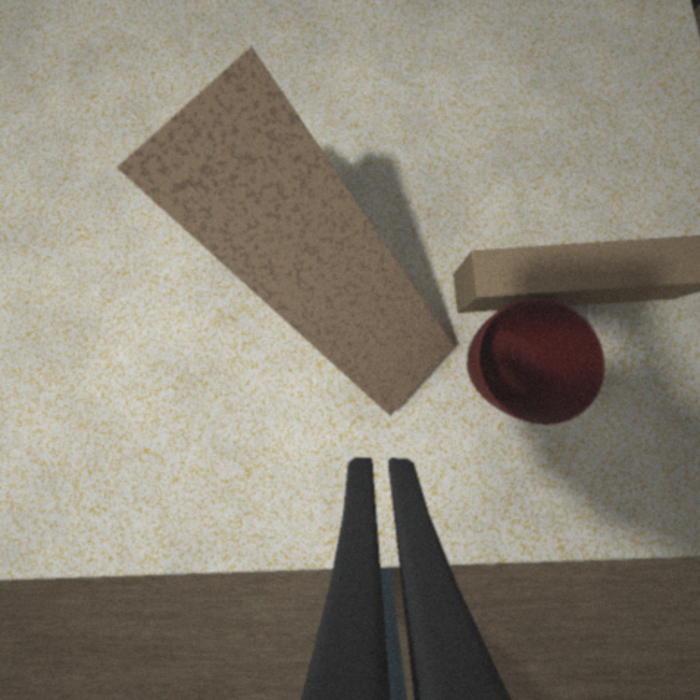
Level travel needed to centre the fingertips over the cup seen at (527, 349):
125 millimetres
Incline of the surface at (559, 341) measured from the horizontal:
79°
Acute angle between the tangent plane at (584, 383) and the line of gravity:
5°
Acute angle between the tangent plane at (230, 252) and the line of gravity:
47°
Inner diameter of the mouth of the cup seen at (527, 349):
86 millimetres
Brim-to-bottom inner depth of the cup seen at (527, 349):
66 millimetres
